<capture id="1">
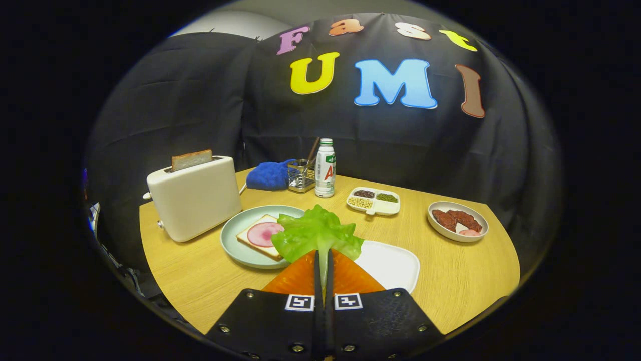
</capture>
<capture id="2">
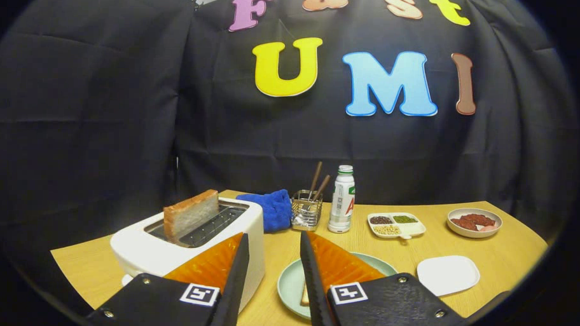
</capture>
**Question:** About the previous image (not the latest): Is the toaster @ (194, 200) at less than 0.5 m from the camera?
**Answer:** Yes.

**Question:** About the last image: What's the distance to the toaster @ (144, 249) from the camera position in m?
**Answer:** The toaster @ (144, 249) sits about 0.148 m away.

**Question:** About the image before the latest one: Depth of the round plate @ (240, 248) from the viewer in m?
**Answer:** It's 0.256 m away.

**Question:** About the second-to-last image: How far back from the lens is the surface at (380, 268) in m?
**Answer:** Looks like 0.232 m.

